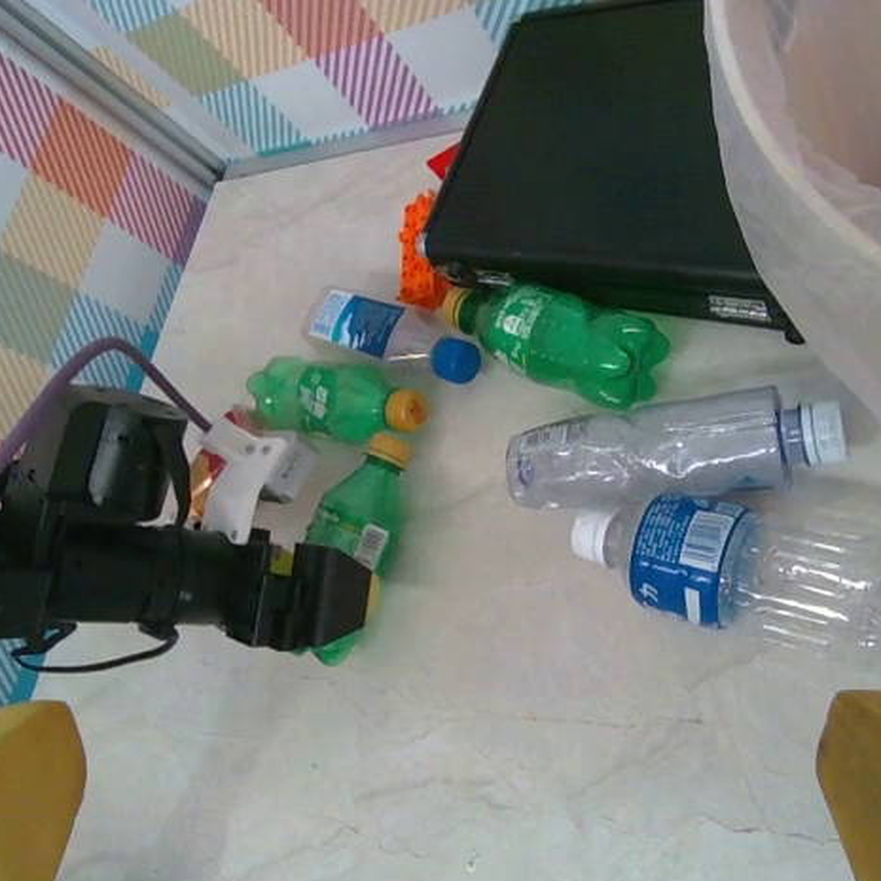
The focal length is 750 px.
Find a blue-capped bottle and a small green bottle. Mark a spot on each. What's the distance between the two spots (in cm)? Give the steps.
Blue-capped bottle: at (376, 330), depth: about 54.0 cm
Small green bottle: at (351, 402), depth: about 53.6 cm
Difference across the image: about 5.5 cm
Depth difference = 54.0 - 53.6 = 0.4 cm
Total distance = sqrt(difference across the image^2 + depth difference^2) = sqrt(5.5^2 + 0.4^2) = 5.5 cm
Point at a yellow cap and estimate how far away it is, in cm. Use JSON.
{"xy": [404, 406], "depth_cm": 51.7}
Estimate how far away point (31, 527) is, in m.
0.346
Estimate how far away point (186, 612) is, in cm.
41.3
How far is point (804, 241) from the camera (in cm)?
14.0
